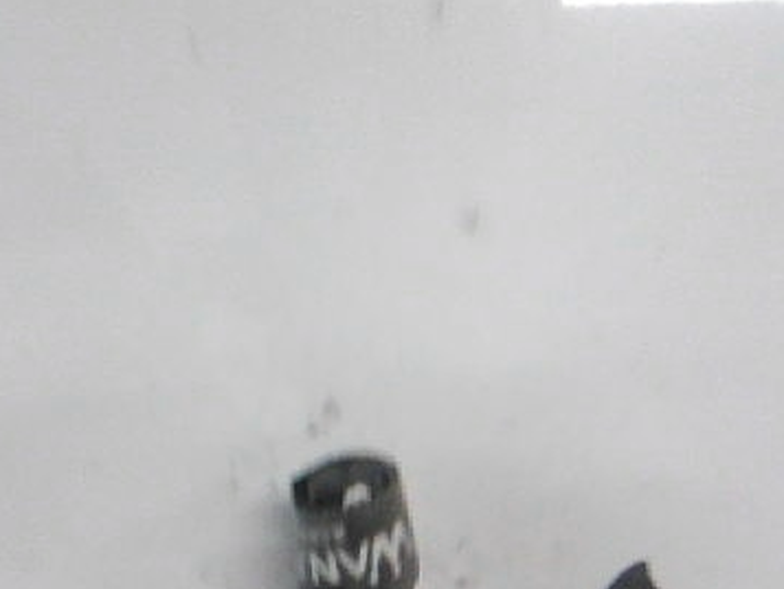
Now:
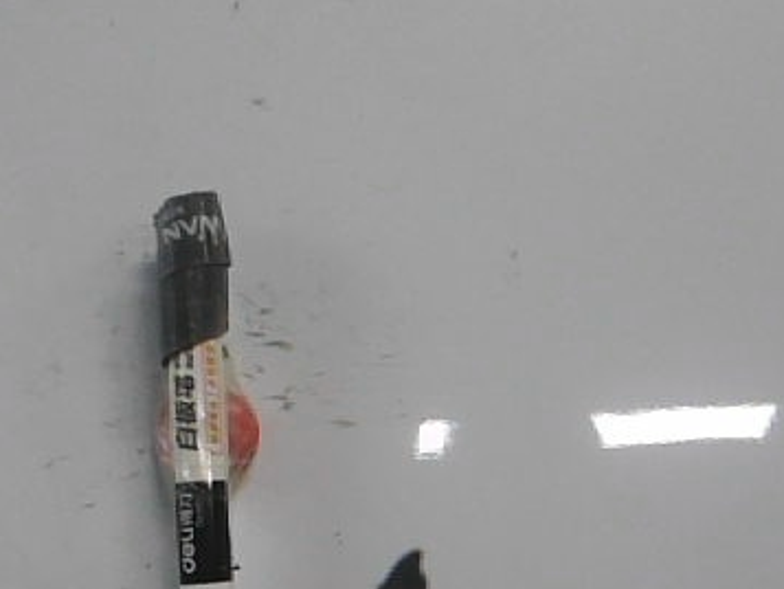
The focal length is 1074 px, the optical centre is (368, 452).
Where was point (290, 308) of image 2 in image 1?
[507, 582]
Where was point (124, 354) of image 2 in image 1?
out of view
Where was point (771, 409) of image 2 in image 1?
out of view
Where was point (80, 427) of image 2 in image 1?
out of view
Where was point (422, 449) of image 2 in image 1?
out of view
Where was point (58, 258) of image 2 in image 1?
[136, 495]
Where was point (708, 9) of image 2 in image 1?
out of view
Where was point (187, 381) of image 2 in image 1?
out of view
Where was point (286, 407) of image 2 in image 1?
out of view
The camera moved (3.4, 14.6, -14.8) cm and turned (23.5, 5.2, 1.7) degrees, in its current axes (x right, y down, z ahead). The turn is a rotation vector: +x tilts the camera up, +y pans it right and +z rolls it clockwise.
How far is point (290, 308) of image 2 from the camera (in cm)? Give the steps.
In image 1: (507, 582)
Lens distortion: small
Without the rotation = (507, 582) rotated by (-23.5, -5.2, -1.7) degrees = (432, 1075)
Shift in y = 1075 - 308 = 767 px
Pixels from centre = 1075 - 452 = 623 px
Depth = (focal length × move down - pixels from centre × move ahead) / shift = (1074 × 14.6 - 623 × (-14.8)) / 767 = (15680.4 - (-9220.4)) / 767 = 24900.8 / 767 = 32.5 cm
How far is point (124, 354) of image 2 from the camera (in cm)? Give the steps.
In image 1: out of view, so can't triangulate
Estimated depth ≈ 32.2 cm
